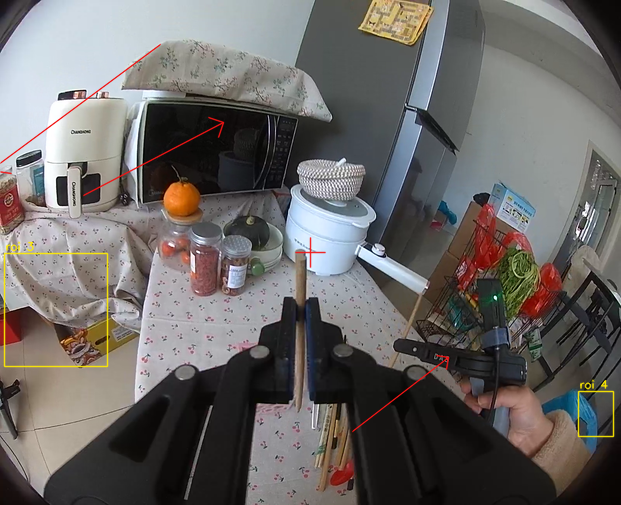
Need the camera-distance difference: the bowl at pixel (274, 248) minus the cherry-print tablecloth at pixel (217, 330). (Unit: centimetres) ~14.0 centimeters
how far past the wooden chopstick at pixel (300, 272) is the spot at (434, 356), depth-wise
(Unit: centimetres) ~3.7 centimeters
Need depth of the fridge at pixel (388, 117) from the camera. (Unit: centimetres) ~62.5 centimeters
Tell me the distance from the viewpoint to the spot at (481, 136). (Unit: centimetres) ~197.2 centimeters
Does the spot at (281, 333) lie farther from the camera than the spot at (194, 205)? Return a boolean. false
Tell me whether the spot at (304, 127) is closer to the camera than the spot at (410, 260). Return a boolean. true
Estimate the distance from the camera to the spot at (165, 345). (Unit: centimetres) ~33.4 centimeters
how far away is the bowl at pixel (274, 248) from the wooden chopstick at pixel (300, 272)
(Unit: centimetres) ~39.6 centimeters
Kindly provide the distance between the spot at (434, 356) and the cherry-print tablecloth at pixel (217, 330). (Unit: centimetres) ~35.6 centimeters
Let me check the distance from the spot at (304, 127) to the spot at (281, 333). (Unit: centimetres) ~91.0 centimeters
